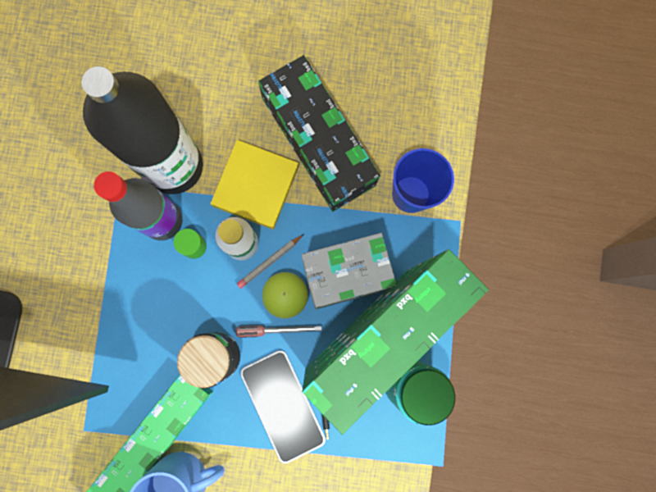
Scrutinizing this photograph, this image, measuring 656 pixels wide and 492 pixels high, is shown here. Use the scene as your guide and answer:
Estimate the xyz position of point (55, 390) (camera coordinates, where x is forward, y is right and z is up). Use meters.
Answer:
(0.611, -0.280, -0.149)

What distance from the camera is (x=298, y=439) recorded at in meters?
0.826

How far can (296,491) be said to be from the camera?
0.826 m

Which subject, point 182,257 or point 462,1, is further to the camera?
point 462,1

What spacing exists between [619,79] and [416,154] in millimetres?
1217

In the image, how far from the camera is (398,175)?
83.6 centimetres

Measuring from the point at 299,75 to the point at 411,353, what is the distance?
437mm

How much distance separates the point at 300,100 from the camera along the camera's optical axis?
82.1cm

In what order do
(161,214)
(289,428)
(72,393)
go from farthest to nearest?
1. (289,428)
2. (161,214)
3. (72,393)

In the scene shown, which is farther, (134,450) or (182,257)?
(182,257)

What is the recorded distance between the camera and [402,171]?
84.0cm

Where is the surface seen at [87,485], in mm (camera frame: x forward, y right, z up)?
(820, -332, -329)

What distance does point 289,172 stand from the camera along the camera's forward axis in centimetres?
85.5

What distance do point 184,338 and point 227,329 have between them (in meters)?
0.063

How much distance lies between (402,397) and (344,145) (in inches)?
13.46

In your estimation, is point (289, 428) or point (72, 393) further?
point (289, 428)

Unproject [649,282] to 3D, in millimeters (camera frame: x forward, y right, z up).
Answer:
(1512, 816, -93)

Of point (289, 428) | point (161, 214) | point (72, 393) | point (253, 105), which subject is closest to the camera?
point (72, 393)

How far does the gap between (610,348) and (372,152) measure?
1092 millimetres

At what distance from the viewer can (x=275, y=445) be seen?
82.4 centimetres

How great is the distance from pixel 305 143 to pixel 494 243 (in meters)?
0.971

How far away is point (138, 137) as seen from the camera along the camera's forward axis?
633 mm

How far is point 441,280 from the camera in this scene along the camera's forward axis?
1.935 feet
